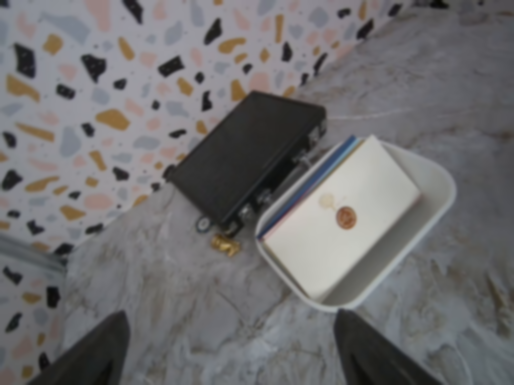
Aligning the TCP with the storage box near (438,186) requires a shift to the right.
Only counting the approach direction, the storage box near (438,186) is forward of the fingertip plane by nineteen centimetres.
